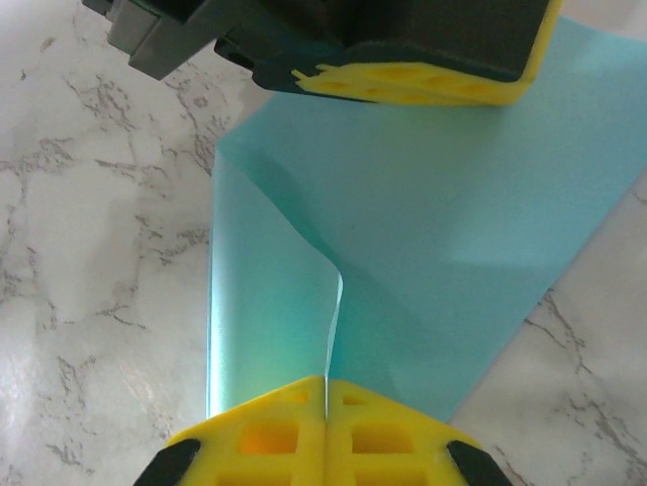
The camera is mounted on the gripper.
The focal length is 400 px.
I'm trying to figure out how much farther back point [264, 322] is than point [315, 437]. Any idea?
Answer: 2 in
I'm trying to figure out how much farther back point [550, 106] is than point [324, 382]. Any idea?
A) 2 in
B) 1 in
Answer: B) 1 in
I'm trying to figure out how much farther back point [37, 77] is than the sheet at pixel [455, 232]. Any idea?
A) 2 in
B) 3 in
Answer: A) 2 in
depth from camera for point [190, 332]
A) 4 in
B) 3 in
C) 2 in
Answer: A) 4 in
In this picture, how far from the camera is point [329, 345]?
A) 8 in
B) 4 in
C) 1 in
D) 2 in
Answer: B) 4 in
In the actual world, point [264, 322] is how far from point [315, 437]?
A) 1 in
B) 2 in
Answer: B) 2 in
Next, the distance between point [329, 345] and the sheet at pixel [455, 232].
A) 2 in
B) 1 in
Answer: A) 2 in
